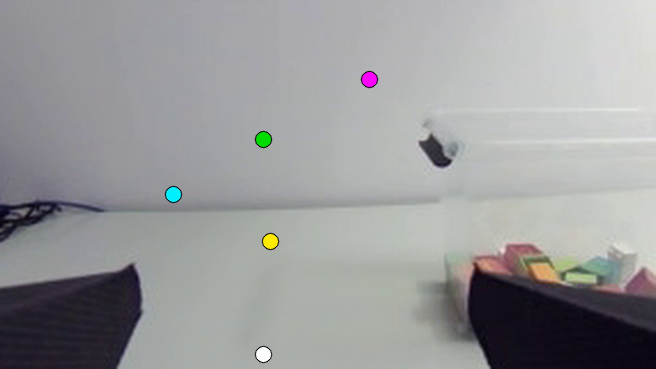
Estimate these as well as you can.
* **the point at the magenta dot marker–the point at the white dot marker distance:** 0.481 m.
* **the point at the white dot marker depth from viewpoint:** 0.420 m.
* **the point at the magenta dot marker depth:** 0.778 m.
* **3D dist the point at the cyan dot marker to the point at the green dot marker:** 0.171 m.
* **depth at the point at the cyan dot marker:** 0.808 m.
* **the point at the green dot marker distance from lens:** 0.794 m.
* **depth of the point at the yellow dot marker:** 0.673 m.
